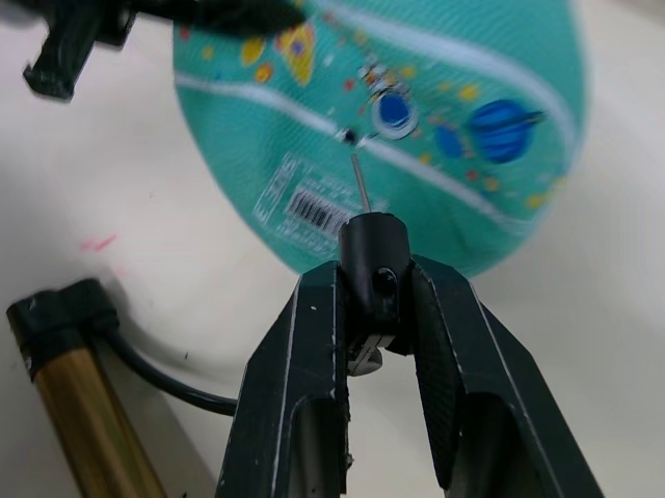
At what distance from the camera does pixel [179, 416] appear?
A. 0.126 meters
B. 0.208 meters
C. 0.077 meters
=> B
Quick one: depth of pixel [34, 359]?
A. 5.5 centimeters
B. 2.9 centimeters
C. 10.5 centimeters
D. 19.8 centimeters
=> D
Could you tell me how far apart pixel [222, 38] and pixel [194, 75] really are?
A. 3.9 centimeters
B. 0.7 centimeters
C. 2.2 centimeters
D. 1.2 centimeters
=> C
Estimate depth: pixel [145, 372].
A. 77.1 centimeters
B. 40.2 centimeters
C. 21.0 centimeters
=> C
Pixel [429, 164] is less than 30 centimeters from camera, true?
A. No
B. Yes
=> B
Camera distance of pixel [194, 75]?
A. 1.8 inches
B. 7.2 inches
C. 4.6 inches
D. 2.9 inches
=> B
